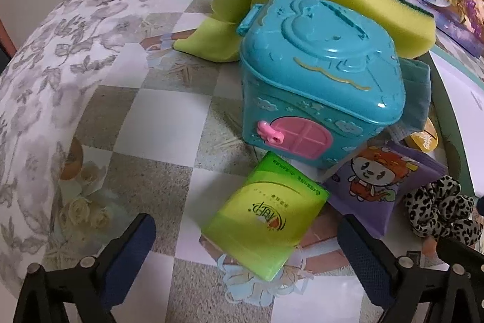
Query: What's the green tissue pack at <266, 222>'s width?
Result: roughly 4.6 cm
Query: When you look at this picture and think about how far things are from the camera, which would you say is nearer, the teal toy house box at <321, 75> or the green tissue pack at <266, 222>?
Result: the teal toy house box
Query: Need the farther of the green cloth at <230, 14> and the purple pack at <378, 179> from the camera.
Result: the green cloth
